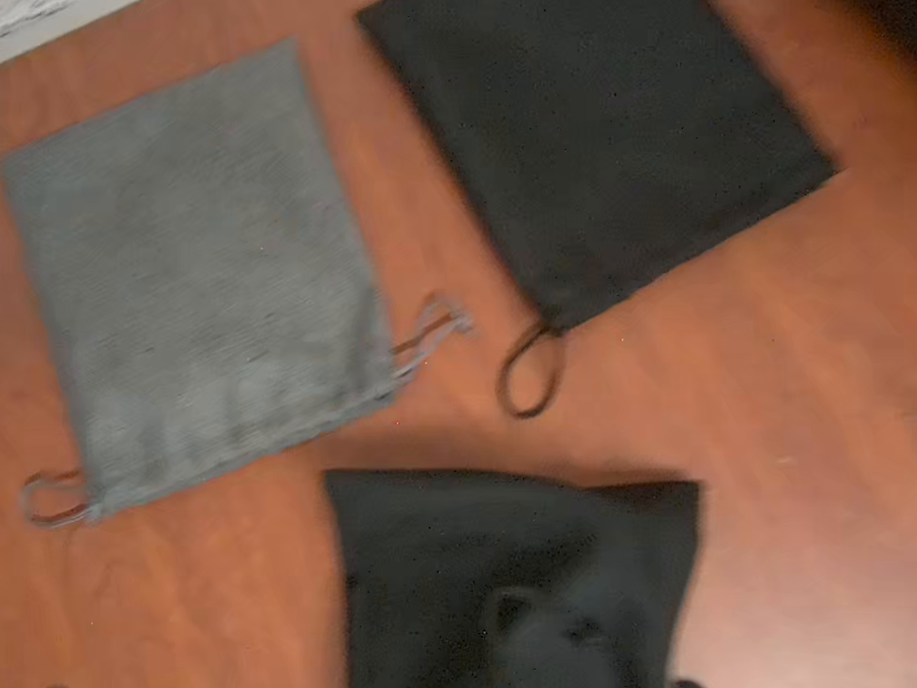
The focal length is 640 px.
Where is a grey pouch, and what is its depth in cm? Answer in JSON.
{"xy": [202, 276], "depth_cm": 39.2}
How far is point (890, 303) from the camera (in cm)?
37.2
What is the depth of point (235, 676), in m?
0.357
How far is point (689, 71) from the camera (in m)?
0.391
